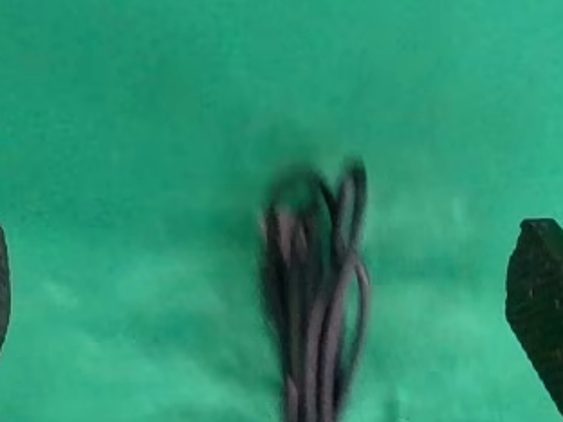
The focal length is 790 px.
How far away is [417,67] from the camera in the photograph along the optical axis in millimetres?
229

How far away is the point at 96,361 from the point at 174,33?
0.09 metres

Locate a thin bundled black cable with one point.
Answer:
[314,325]

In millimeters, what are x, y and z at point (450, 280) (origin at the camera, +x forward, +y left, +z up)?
(239, -50, -21)

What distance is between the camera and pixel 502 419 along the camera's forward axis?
0.25 metres

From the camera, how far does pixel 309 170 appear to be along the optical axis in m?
0.22

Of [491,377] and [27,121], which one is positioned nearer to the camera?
[27,121]

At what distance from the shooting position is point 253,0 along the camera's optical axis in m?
0.21

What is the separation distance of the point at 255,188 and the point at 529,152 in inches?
3.33

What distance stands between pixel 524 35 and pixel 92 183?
0.13 meters

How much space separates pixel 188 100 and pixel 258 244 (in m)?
0.04

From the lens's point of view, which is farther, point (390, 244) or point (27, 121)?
point (390, 244)

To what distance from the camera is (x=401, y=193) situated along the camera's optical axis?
233 mm

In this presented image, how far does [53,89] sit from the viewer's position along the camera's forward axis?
0.668 feet

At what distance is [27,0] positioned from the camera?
19.9cm

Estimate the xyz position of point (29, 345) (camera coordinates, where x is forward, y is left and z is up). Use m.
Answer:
(0.210, 0.069, -0.037)

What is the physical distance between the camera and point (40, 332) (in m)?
0.21
